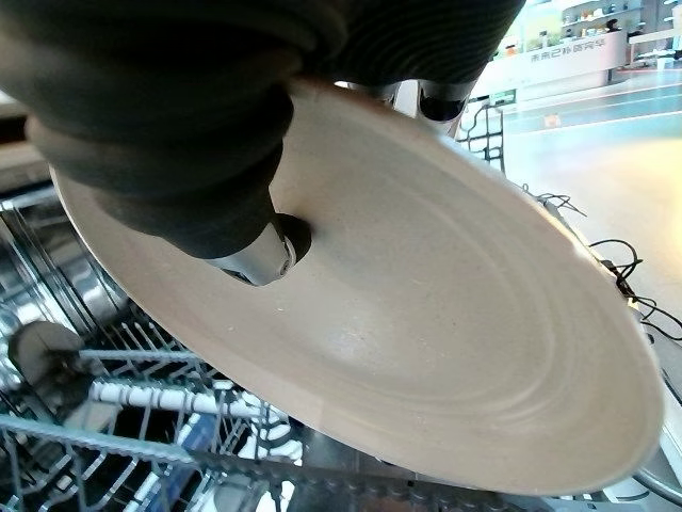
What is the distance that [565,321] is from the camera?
8.8 cm

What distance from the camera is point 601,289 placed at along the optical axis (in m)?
0.07

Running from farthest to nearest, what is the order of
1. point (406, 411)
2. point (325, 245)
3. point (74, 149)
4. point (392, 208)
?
point (406, 411)
point (325, 245)
point (392, 208)
point (74, 149)

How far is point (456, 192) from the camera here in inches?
2.72

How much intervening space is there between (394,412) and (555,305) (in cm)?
14.0

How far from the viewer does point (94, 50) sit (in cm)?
4.2

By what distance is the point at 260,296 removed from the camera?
18.3 centimetres

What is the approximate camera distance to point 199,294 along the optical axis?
196 millimetres

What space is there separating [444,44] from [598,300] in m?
0.07

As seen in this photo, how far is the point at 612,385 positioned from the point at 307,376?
0.16 meters

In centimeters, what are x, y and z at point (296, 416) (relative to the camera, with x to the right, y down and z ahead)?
(-1.9, 9.6, 22.5)

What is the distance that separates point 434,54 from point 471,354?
10.2 centimetres

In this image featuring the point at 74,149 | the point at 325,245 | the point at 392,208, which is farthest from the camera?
the point at 325,245

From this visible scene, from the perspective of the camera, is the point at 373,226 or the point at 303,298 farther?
the point at 303,298

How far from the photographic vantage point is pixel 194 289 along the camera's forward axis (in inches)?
7.62

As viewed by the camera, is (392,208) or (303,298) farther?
(303,298)

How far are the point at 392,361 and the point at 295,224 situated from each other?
0.297ft

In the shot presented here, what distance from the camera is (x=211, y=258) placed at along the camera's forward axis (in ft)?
0.27

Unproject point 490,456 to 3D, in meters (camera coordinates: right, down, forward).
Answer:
(0.075, 0.083, 0.153)

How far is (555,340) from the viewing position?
96mm

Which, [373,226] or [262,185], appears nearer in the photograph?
[262,185]

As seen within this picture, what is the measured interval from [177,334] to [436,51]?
0.652 feet

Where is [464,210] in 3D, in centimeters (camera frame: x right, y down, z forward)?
(3.1, -1.4, 7.5)
